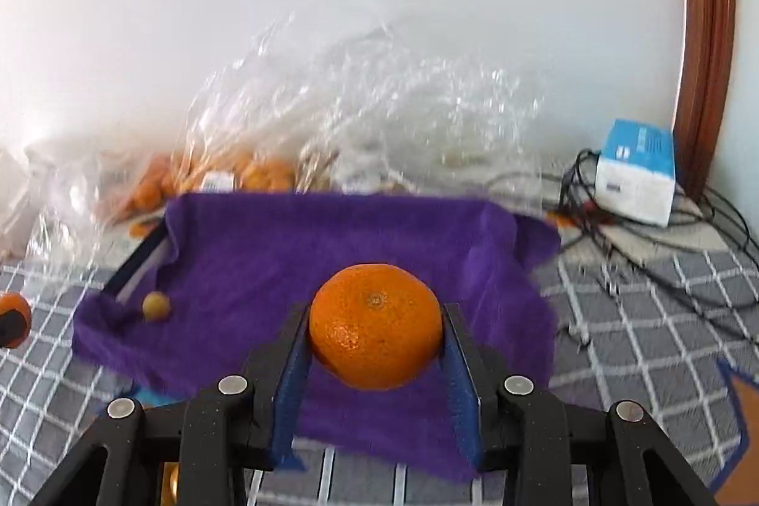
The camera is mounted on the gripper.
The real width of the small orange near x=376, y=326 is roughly 36 millimeters.
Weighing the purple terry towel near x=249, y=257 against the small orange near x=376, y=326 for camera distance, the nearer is the small orange.
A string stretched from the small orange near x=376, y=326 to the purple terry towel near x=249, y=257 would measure 273 millimeters.
